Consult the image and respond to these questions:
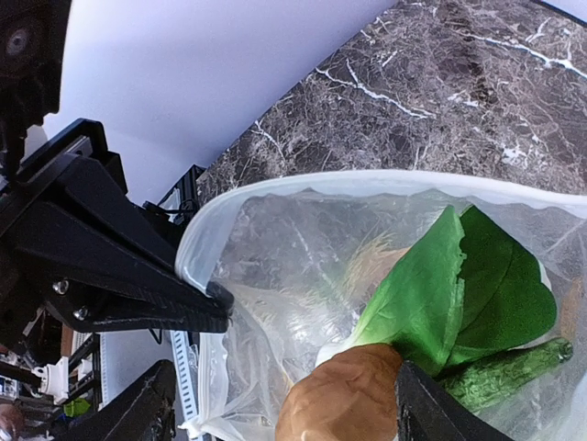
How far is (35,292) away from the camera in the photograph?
3.72 inches

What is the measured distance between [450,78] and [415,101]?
0.06 metres

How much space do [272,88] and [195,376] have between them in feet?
1.82

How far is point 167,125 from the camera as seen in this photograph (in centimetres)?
61.1

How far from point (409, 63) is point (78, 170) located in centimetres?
46.7

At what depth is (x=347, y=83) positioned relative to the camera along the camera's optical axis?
19.02 inches

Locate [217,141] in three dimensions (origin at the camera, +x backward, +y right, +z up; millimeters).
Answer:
(-669, -149, 176)

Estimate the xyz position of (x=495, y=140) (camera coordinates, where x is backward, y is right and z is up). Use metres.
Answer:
(-0.291, 0.237, 0.091)

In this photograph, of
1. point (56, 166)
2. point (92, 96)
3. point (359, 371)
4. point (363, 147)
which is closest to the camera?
point (56, 166)

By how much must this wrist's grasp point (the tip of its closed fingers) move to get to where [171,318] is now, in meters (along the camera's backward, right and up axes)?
(-0.012, -0.042, 0.017)

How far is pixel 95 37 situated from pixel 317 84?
42.2 cm

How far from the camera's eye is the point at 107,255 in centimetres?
8.9

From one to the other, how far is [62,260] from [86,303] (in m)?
0.04

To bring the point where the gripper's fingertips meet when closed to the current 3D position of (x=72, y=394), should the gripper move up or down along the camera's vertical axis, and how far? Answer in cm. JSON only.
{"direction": "down", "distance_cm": 50.3}

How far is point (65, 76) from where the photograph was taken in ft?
1.50

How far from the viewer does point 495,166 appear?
28.3 cm

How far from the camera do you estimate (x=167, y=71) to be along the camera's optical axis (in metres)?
0.53

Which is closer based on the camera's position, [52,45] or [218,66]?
[52,45]

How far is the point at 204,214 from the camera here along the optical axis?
9.5 centimetres

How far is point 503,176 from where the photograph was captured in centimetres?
27.5

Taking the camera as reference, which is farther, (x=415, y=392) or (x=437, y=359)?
(x=437, y=359)

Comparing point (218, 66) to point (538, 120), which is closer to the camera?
point (538, 120)

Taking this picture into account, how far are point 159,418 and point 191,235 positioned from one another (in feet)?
0.20

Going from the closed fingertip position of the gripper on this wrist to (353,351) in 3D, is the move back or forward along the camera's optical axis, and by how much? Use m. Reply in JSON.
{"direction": "forward", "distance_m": 0.046}

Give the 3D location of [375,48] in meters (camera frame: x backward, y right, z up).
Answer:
(-0.473, 0.156, 0.298)

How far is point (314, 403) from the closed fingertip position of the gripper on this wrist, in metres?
0.03

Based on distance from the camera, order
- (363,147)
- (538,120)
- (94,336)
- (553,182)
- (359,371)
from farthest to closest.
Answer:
(94,336), (363,147), (538,120), (553,182), (359,371)
